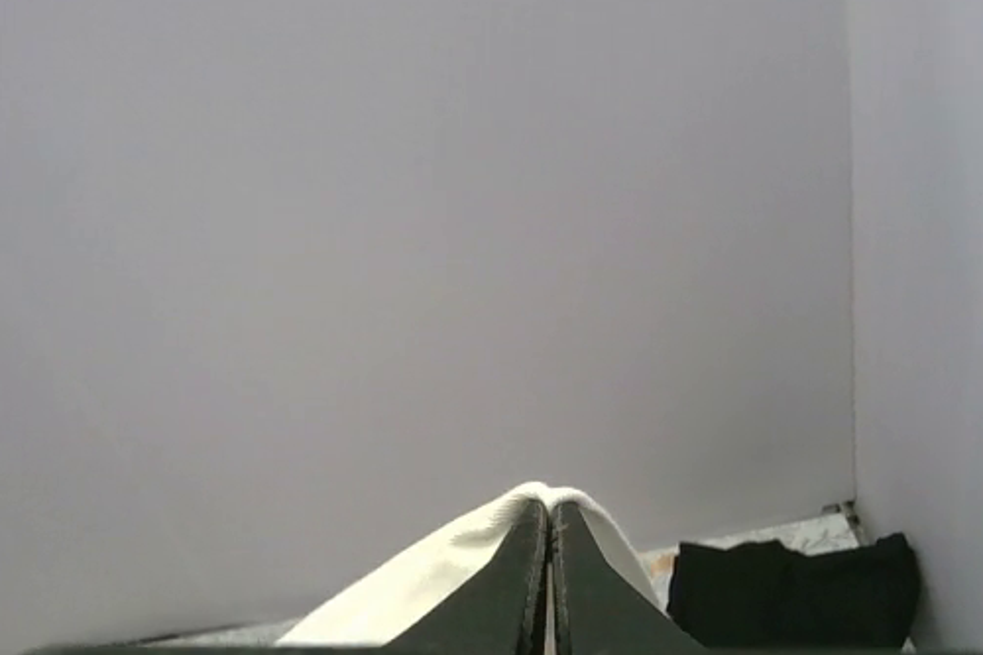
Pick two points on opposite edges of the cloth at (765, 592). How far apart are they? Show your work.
Physical size ≈ 24.7 cm
Endpoints: (669, 592), (919, 592)
Apparent size = 919 − 669 = 250 px
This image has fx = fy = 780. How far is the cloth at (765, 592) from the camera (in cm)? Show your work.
Depth = focal length × physical size / apparent size = 780 × 24.7 / 250 = 77.1 cm
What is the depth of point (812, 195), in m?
0.728
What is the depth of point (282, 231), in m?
0.727
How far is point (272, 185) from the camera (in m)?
0.704
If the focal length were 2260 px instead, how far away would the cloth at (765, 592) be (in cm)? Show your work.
Depth = focal length × physical size / apparent size = 2260 × 24.7 / 250 = 223.3 cm
